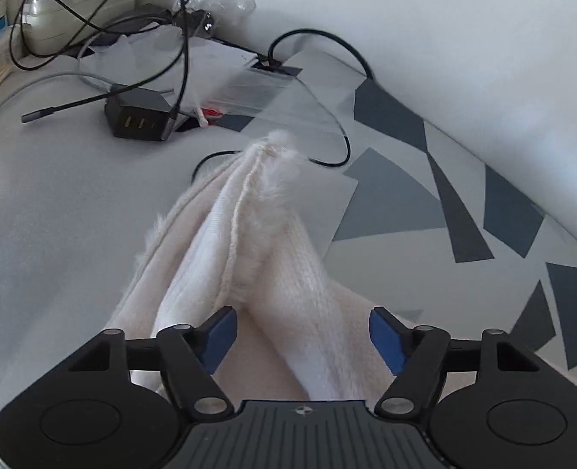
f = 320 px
- How far does the camera sit from the black charger block at 138,118?
A. 36.8 inches B. 14.8 inches C. 9.4 inches D. 23.3 inches
- C.
- How far does the camera sit from the garment at 258,236?
A. 11.0 inches B. 19.0 inches C. 6.3 inches D. 32.8 inches
- C.
- How far does the camera sit from the spot at 178,150?
A. 17.0 inches B. 9.6 inches
- B.
- How far does the camera sit from the spot at 211,75?
A. 12.3 inches B. 6.6 inches
- A.
- How far does the camera sit from the spot at 549,278?
A. 4.8 inches B. 10.2 inches
- B.
- How far does the camera sit from the spot at 139,120?
A. 88.0 inches B. 19.8 inches C. 9.4 inches D. 41.7 inches
- C.
- Now find how far the spot at 178,150 is from the garment at 258,236.
A. 5.1 inches B. 2.9 inches C. 1.7 inches
- A.
- What's the camera depth reading for the spot at 402,15?
A. 11.1 inches B. 5.1 inches
- A.
